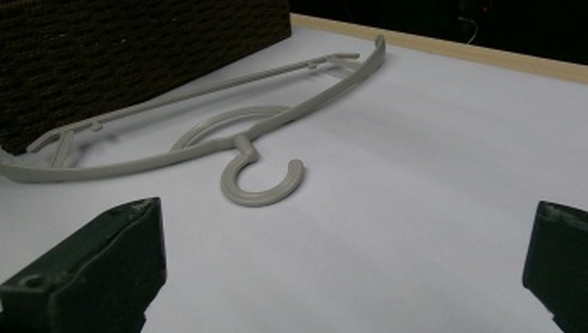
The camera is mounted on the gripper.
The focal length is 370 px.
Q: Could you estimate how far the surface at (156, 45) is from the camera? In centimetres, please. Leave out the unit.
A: 41.7
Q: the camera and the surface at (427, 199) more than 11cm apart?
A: Yes
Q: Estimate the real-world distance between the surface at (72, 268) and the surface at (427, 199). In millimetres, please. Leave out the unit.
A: 226
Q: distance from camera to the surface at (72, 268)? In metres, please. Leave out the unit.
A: 0.062
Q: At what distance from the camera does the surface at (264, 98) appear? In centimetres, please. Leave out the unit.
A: 40.1
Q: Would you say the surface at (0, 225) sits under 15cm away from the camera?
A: No
